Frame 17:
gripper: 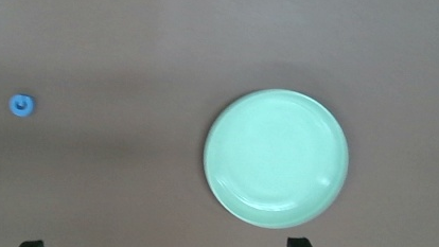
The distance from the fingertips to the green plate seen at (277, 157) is 44.7cm.
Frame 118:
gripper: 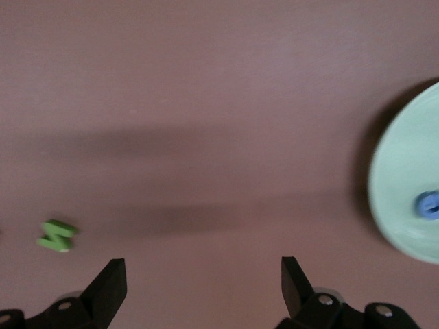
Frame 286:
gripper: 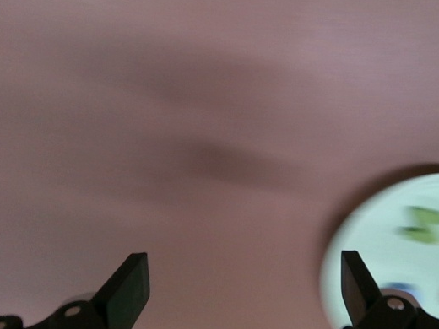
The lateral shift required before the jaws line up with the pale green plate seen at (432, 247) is 16.0cm to the right.
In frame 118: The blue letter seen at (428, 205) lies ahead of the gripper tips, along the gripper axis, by 11.5cm.
